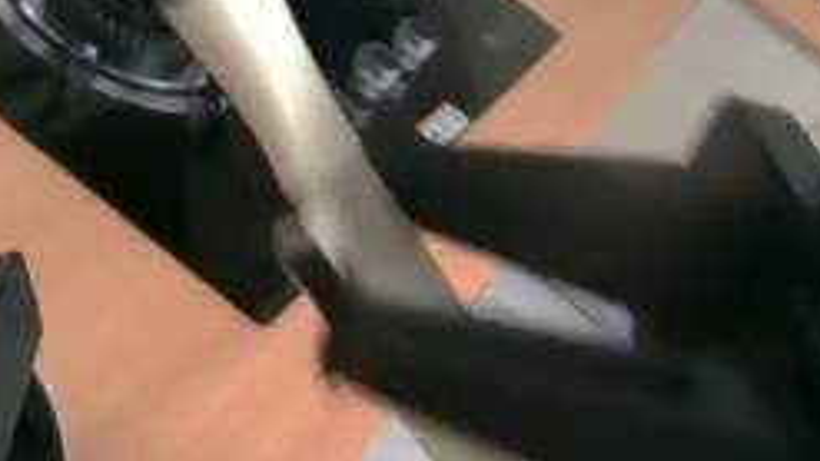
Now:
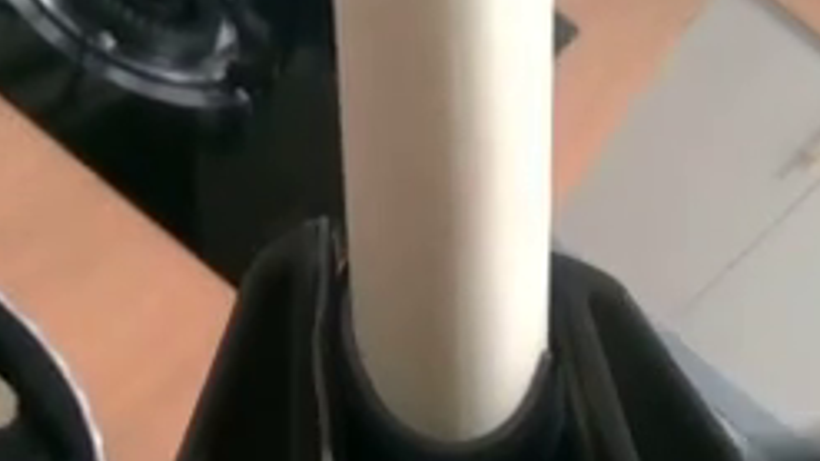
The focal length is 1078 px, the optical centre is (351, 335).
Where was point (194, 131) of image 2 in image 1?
[179, 138]
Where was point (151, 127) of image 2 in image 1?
[136, 135]
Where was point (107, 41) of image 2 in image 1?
[90, 51]
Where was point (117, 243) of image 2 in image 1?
[99, 246]
